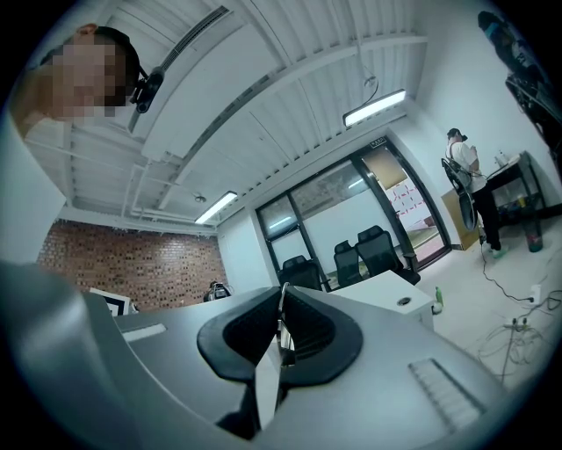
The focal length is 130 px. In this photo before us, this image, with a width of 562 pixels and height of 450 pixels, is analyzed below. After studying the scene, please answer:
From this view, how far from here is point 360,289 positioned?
0.75 metres

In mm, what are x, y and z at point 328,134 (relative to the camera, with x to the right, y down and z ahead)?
(870, -1642, 2139)

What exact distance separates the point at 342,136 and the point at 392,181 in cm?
131.0

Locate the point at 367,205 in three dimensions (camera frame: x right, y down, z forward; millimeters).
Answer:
(1622, -312, 2257)

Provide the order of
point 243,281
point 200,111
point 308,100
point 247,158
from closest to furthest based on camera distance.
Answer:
point 200,111 < point 308,100 < point 247,158 < point 243,281

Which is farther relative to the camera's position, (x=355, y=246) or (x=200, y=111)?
(x=355, y=246)

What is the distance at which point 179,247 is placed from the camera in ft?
8.13

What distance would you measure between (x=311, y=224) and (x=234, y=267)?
213.6 cm

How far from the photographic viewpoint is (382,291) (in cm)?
57.4

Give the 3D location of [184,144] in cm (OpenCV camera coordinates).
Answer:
(-106.9, -84.3, 113.0)

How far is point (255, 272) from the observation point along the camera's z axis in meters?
2.78

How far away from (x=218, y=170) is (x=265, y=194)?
3.874ft

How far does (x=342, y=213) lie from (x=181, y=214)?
3382 mm

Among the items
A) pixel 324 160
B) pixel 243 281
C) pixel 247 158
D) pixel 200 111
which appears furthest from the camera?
pixel 243 281

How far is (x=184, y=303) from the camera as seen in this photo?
6.607 ft

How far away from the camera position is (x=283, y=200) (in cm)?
308.8

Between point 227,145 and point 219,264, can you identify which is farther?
point 219,264

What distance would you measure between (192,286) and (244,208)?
212.5 centimetres

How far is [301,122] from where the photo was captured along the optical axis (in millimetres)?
1771

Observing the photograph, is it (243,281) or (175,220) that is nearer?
(175,220)

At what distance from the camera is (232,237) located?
10.585 feet

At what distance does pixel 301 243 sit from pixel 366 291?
204.7 cm

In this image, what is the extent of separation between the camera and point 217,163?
76.70 inches
